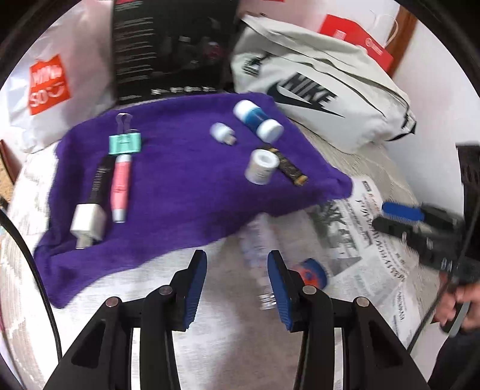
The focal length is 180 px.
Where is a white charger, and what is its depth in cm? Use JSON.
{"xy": [88, 223], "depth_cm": 12.3}
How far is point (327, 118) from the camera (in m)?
0.27
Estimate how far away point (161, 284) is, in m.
0.14
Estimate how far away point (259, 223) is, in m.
0.15
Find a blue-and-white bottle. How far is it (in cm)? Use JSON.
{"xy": [258, 120], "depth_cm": 24.2}
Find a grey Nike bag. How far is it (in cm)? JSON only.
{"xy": [315, 90], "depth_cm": 24.9}
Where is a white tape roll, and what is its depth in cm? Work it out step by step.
Pixel: (260, 166)
Edge pixels: (256, 184), (267, 150)
Size in the image = sqrt((267 - 256)**2 + (184 - 150)**2) = 36 px
Physical size ~ 4.1 cm
Distance from the camera = focal length * physical size / size in the image = 180 * 4.1 / 36 = 20.5 cm
